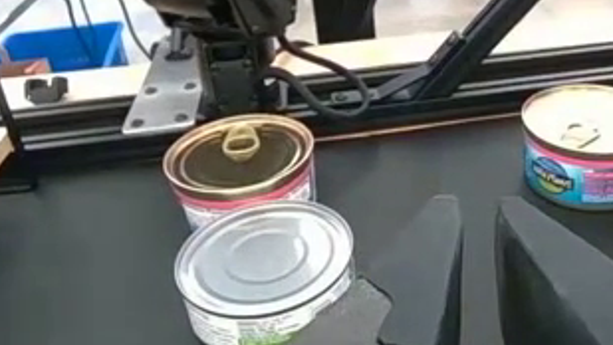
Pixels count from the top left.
how far away is the spot at (185,324) from the camera in this shot
33.9 cm

distance camera the spot at (16,211)
44.9 cm

From where this photo was taken, how far away is the spot at (58,185)?
46.9 cm

Compare the spot at (68,177) with the spot at (479,338): which one is closer to the camera?
the spot at (479,338)

depth from camera for the spot at (56,260)
39.8 cm

Compute the depth of the spot at (250,209) in camera coordinates.
35.5 cm

